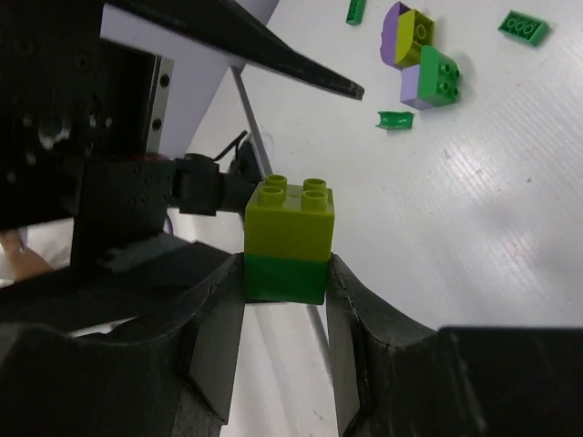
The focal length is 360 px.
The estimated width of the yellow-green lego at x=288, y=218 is 3.1 centimeters.
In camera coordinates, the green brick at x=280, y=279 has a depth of 13.5 centimeters.
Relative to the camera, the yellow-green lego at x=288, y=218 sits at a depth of 12.5 centimeters.
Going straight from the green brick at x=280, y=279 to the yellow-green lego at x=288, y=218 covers 2.5 centimeters.
